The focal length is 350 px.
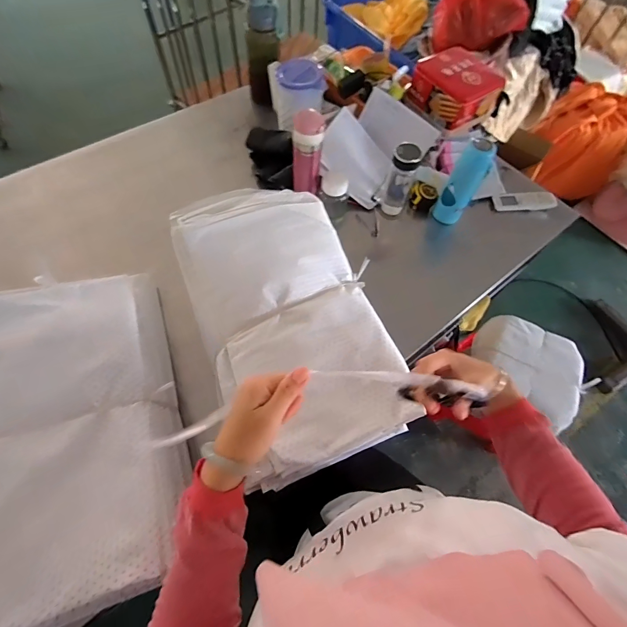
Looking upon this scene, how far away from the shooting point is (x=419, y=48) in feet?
4.01

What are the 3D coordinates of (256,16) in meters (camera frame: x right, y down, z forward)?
(-0.150, -0.783, 0.916)

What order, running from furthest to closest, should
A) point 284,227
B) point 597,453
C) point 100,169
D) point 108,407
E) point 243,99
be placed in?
point 597,453, point 243,99, point 100,169, point 284,227, point 108,407

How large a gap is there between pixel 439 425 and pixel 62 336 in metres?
1.27

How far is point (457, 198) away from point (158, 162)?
80.5 centimetres

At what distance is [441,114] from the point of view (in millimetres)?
926

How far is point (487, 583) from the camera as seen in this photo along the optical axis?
0.716 ft

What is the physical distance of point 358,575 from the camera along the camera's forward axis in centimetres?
25.9

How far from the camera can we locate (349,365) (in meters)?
0.56

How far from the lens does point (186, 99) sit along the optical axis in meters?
2.01

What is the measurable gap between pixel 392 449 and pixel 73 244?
4.190 feet

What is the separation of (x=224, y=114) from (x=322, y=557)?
1177 millimetres

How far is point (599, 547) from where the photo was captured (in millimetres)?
255

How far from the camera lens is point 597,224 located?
1.91m

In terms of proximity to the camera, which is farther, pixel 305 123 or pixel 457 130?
pixel 457 130

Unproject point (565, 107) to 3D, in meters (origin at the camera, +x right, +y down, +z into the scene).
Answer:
(1.186, -0.971, 1.635)

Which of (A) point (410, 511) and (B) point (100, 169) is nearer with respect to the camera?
(A) point (410, 511)

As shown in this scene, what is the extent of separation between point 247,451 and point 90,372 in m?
0.37

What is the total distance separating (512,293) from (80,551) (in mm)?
1744

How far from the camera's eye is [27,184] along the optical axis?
0.79m

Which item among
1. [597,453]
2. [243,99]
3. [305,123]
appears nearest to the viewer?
[305,123]

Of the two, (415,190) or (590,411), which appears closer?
(415,190)

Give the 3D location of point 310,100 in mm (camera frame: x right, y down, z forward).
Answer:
(-7, -536, 872)
